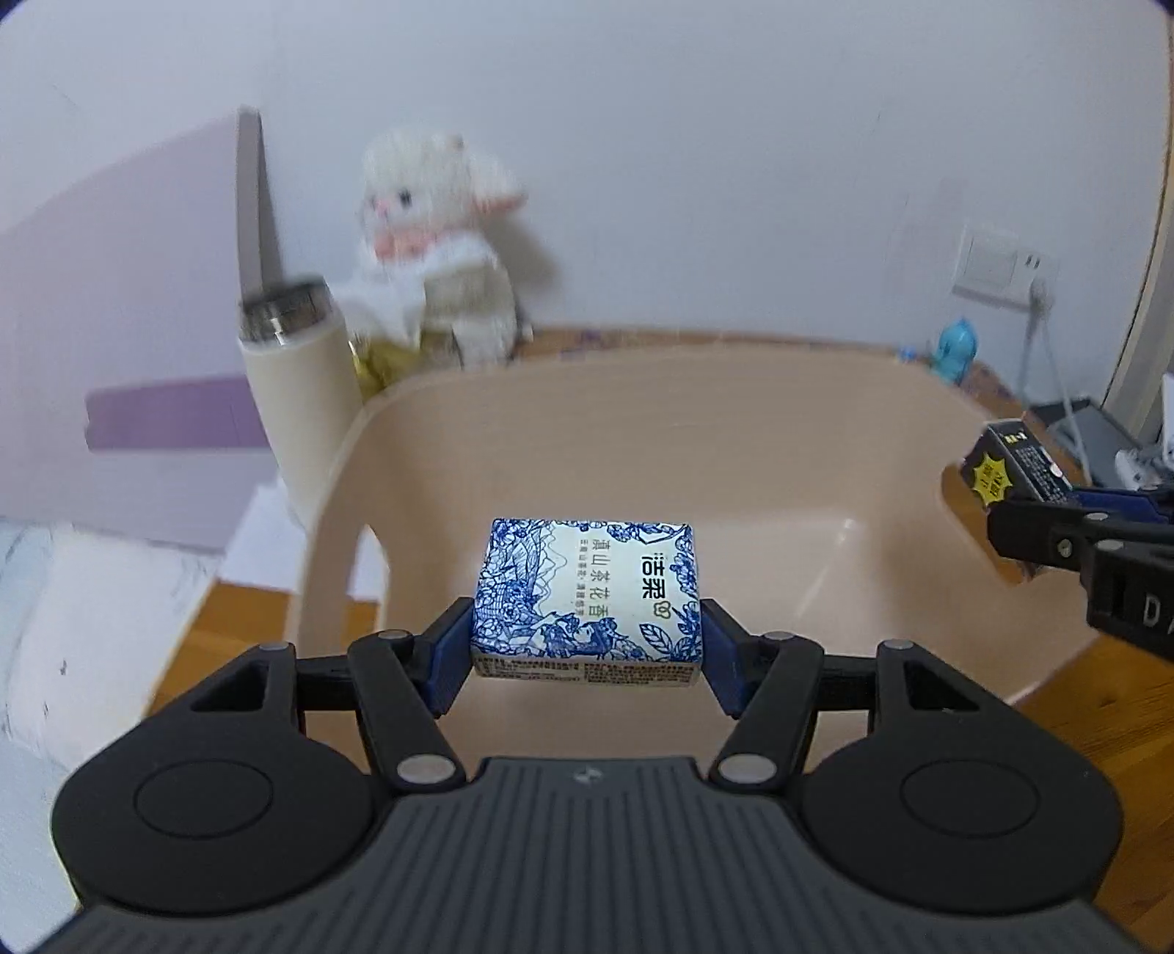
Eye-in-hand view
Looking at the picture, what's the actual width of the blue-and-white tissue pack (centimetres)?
In reality, the blue-and-white tissue pack is 6.1 centimetres wide.
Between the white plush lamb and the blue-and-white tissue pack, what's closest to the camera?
Comparing how far the white plush lamb and the blue-and-white tissue pack are from the camera, the nearer is the blue-and-white tissue pack.
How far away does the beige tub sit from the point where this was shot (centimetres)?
From the lens, the beige tub is about 28.4 centimetres away.
